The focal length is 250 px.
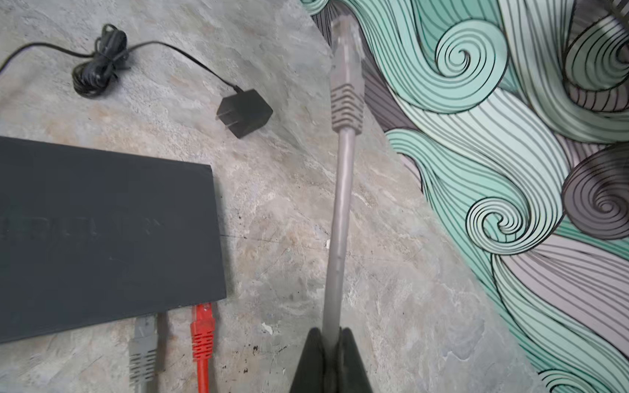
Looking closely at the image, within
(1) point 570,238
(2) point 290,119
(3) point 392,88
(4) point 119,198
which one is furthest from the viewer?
(3) point 392,88

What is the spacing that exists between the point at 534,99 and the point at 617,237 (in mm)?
242

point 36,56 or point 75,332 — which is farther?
point 36,56

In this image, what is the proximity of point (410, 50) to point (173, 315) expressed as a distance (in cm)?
56.9

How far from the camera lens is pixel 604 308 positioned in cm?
39.1

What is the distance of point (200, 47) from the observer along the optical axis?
31.9 cm

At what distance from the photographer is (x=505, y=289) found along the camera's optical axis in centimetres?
47.8

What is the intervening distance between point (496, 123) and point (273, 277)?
46.5 centimetres

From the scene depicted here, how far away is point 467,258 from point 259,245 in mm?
471

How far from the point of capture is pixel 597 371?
410mm

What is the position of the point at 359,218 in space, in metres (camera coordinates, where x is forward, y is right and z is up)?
(0.345, 0.063, -0.029)

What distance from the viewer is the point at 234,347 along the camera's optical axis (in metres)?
0.185

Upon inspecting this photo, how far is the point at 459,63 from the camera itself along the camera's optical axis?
0.456m

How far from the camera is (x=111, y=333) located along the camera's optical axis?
15.4cm

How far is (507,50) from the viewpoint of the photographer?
405 mm

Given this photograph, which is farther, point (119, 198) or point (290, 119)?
point (290, 119)

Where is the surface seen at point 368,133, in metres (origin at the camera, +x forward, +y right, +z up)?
(0.493, 0.108, 0.117)
